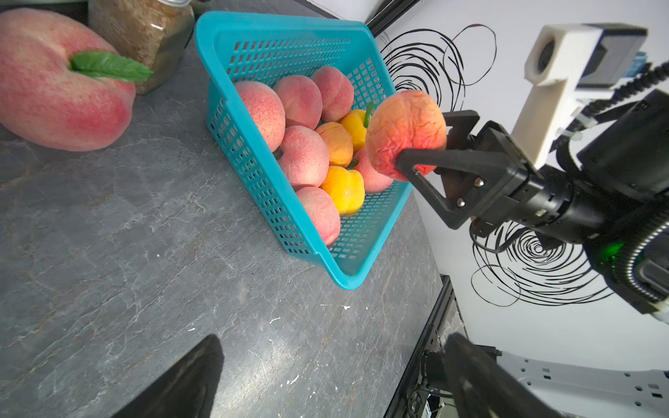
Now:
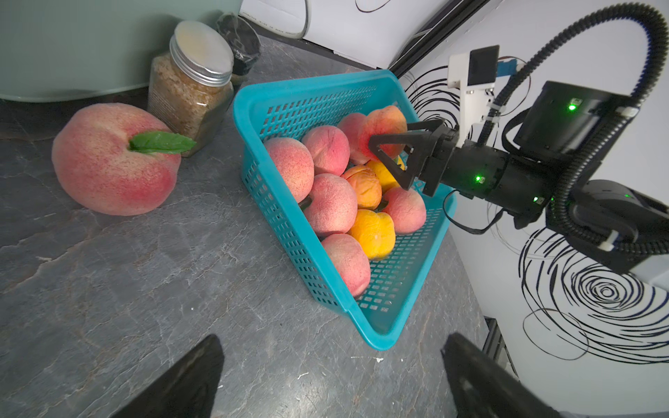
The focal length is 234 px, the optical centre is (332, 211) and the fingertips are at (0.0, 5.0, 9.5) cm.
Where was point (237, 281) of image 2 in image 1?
[205, 230]
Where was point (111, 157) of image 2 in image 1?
[49, 75]
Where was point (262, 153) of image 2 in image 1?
[231, 91]
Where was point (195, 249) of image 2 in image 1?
[158, 195]
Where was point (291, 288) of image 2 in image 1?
[263, 240]
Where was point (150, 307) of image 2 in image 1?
[110, 251]
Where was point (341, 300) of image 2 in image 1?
[314, 246]
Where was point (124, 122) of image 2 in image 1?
[60, 35]
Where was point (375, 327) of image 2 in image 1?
[344, 271]
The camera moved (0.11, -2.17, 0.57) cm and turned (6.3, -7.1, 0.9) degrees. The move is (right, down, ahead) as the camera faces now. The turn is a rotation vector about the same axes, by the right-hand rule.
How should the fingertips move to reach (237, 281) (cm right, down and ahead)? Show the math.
Match in image 1: (205, 230)
Lens distortion: small, but non-square pixels can throw off triangulation
Depth by eye ≈ 25.2 cm
Right of the camera ≈ -10.2 cm
Down from the camera ≈ 7.0 cm
Offset = (right, down, depth) - fingertips = (-10.2, 7.0, 25.2) - (0.0, 5.0, 9.5) = (-10.2, 2.0, 15.7) cm
Would the fingertips close on that exact spot? no
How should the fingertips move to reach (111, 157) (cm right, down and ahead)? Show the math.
Match in image 1: (49, 75)
Lens distortion: small, but non-square pixels can throw off triangulation
Depth by eye ≈ 15.8 cm
Right of the camera ≈ -14.9 cm
Down from the camera ≈ -3.4 cm
Offset = (right, down, depth) - fingertips = (-14.9, -3.4, 15.8) - (0.0, 5.0, 9.5) = (-14.9, -8.4, 6.3) cm
Would the fingertips close on that exact spot? no
